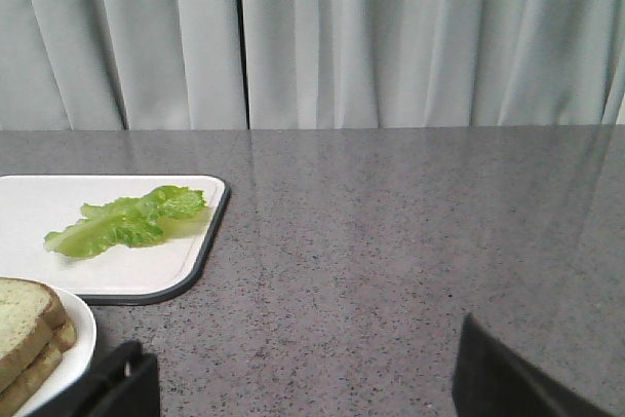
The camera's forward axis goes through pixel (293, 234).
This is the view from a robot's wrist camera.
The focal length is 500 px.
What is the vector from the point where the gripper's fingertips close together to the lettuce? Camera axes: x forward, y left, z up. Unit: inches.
15.3, 6.5, 1.8
